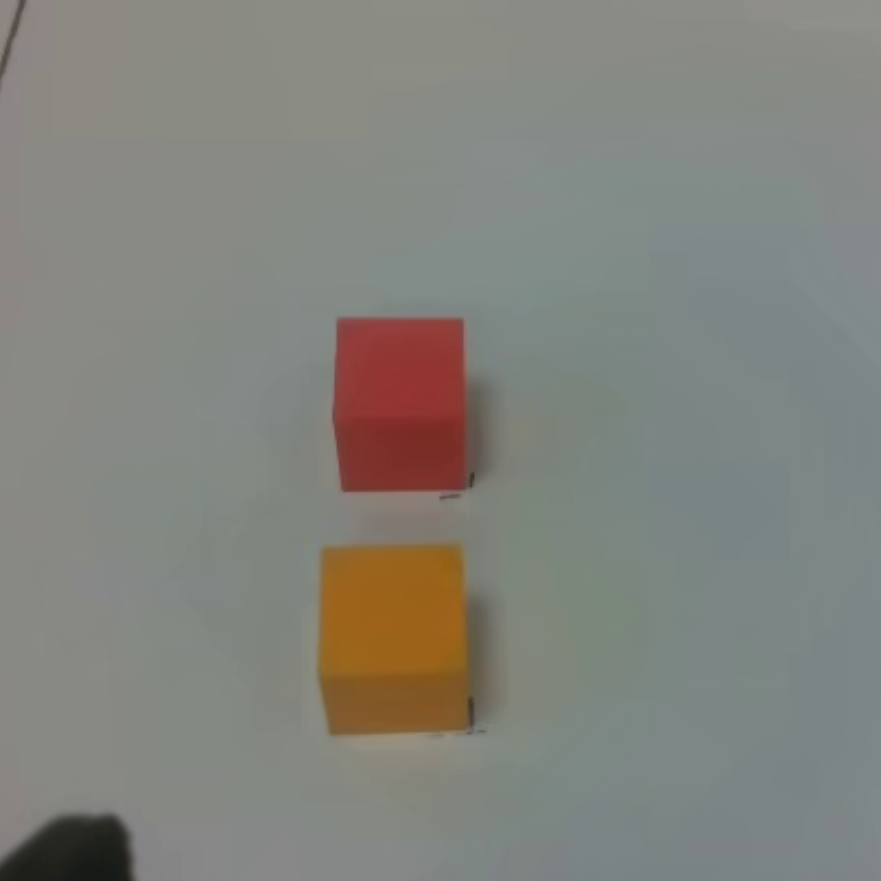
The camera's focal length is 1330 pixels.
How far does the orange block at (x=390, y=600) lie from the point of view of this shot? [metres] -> Approx. 0.371 m.
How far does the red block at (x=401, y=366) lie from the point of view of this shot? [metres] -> Approx. 0.420 m.
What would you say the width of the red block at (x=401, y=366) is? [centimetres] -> Approx. 4.0 cm.
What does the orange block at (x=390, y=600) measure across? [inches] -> Approx. 1.6 in.
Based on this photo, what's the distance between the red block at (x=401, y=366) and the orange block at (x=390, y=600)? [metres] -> Approx. 0.086 m.
